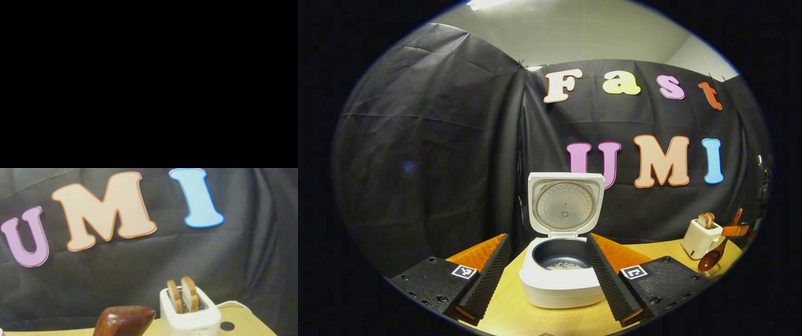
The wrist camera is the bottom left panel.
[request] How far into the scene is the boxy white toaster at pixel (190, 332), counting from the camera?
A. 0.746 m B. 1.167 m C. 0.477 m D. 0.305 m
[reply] D.
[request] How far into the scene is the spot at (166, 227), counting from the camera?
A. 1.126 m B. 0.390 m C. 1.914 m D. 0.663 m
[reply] D.
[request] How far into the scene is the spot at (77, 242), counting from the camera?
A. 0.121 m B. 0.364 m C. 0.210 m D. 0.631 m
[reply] D.
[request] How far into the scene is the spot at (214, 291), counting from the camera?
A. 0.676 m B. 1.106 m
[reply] A.
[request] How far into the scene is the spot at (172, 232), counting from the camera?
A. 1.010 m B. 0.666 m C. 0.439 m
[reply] B.
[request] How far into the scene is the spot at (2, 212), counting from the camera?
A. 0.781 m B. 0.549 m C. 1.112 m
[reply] B.
